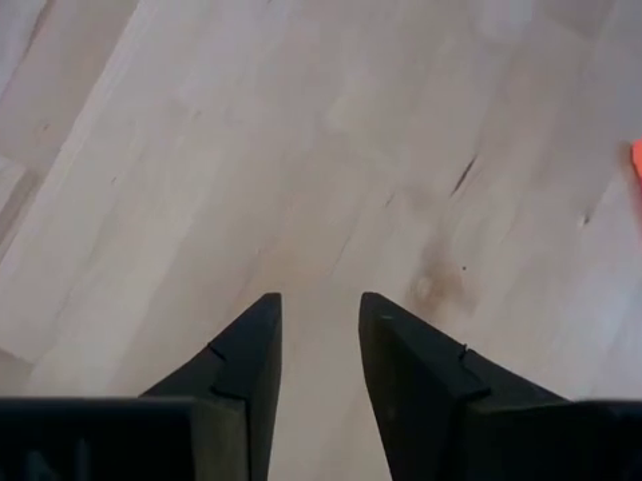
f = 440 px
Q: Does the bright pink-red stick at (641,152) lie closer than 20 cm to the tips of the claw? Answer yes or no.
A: No
